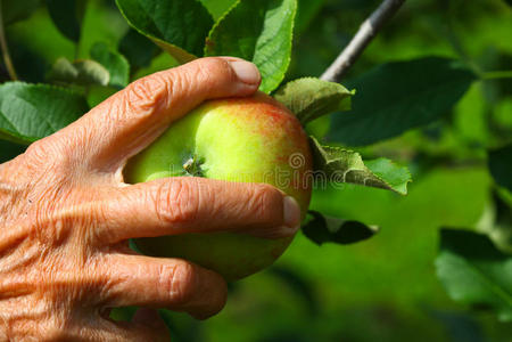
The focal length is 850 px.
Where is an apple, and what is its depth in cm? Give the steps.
Position in the image: (229, 159)
Edges: (192, 261), (263, 95)
Size in the image = √((263 − 192)² + (261 − 95)²) = 181 px
Actual size ≈ 6.7 cm
Distance from the camera = focal length × actual size ÷ size in the image = 850 × 6.7 ÷ 181 = 31.5 cm
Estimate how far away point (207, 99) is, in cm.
32.4
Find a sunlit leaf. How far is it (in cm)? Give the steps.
Position in the image: (358, 169)
Edges: (313, 155), (407, 182)
Size in the image = √((407 − 313)² + (182 − 155)²) = 98 px
Actual size ≈ 3.6 cm
Distance from the camera = focal length × actual size ÷ size in the image = 850 × 3.6 ÷ 98 = 31.2 cm
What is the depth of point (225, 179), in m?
0.314
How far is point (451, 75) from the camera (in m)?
0.440
